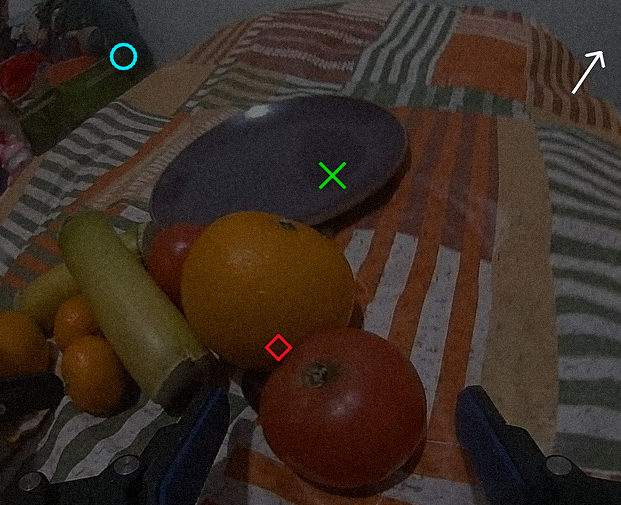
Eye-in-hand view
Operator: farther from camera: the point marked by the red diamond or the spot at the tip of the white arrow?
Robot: The spot at the tip of the white arrow is further.
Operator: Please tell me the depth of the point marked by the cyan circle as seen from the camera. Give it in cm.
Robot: 128.7 centimeters or so.
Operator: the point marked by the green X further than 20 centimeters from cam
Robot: yep
